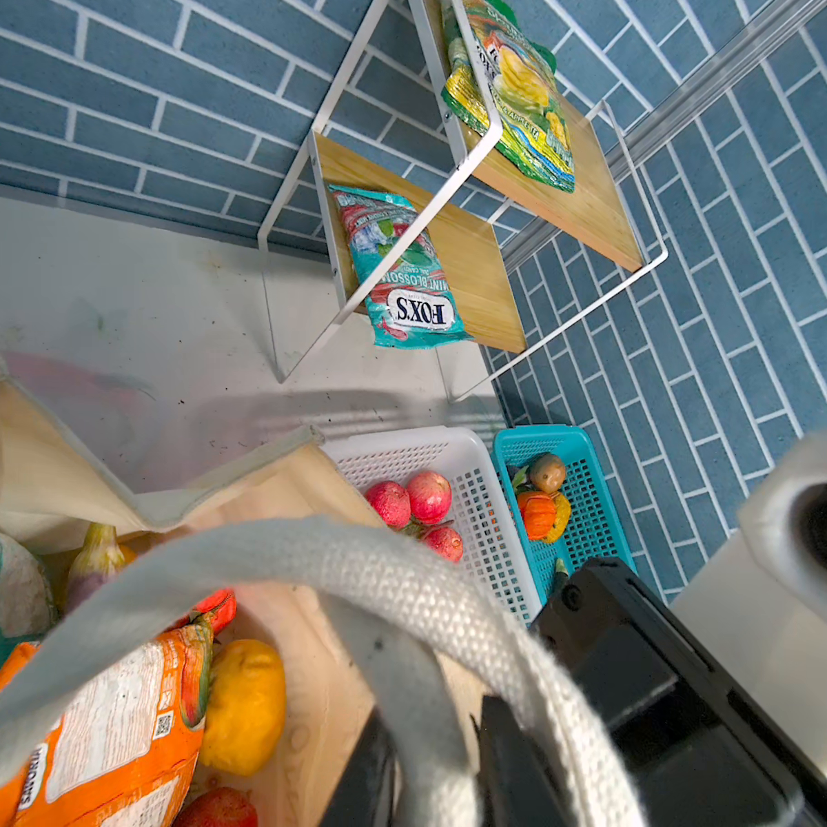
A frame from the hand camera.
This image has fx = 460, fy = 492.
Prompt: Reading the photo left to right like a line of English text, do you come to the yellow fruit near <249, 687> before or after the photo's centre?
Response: before

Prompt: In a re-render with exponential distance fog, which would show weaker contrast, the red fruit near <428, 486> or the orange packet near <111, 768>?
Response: the red fruit

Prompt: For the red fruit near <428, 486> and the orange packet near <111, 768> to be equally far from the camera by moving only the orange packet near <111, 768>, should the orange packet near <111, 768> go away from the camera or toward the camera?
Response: away from the camera

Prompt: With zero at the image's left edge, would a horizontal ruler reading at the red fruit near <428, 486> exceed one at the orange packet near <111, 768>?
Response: yes

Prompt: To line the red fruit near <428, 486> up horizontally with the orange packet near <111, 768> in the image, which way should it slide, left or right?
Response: left

